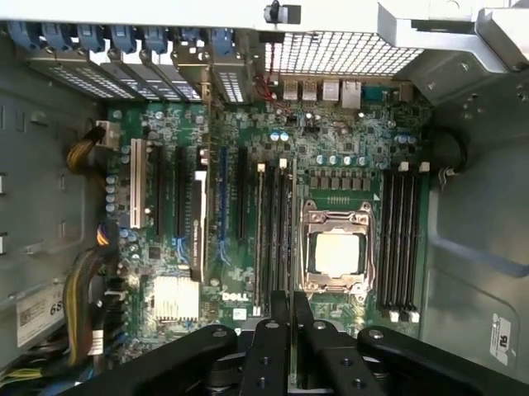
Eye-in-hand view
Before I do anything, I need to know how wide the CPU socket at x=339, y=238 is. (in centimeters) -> 7.2 centimeters
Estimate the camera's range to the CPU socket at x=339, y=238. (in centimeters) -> 32.1 centimeters
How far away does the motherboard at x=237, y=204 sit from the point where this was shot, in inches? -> 12.6 inches
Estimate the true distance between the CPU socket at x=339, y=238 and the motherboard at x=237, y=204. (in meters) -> 0.106 meters
